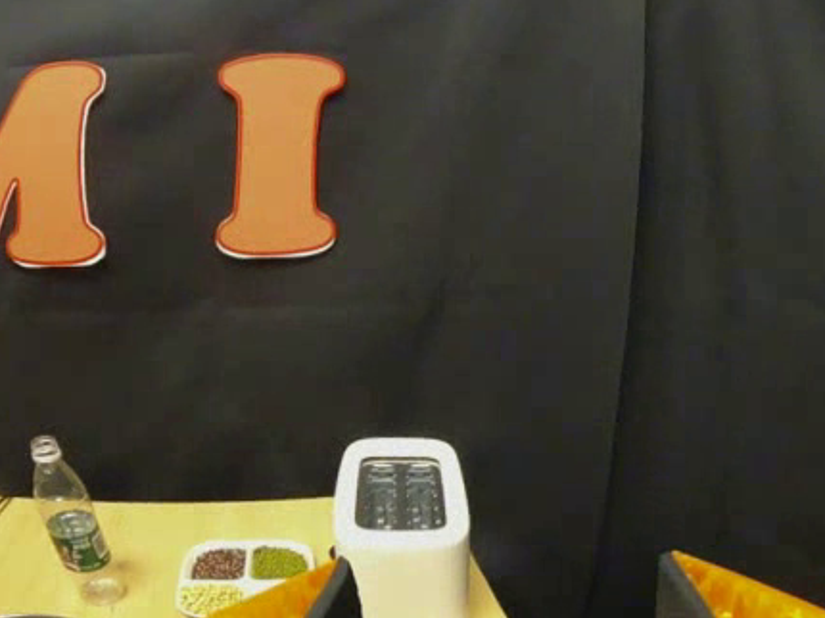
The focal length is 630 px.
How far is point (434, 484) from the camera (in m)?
0.575
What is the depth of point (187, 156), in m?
0.718
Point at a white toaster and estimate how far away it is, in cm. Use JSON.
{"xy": [401, 488], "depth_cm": 56.5}
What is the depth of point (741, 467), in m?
0.791
